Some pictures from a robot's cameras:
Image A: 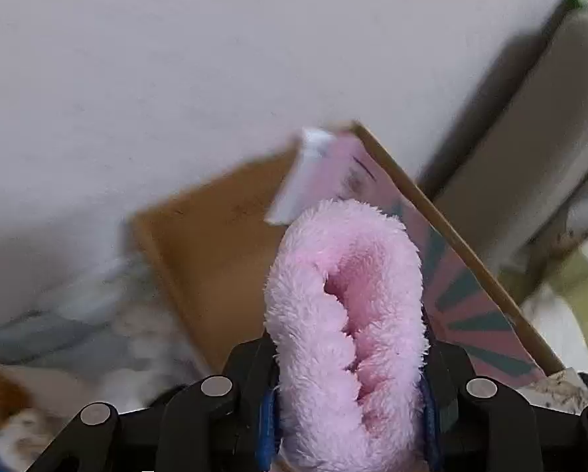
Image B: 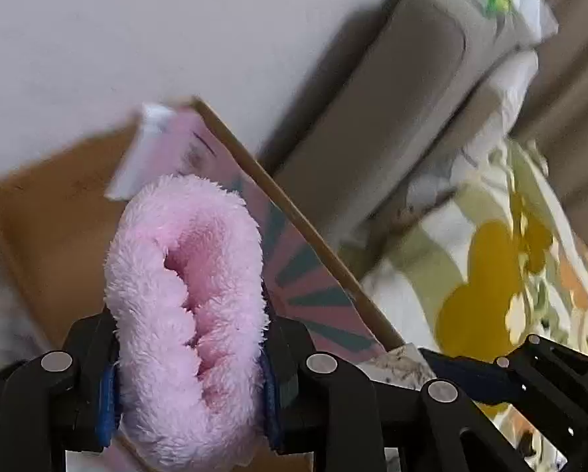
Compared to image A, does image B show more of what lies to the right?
yes

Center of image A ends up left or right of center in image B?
left

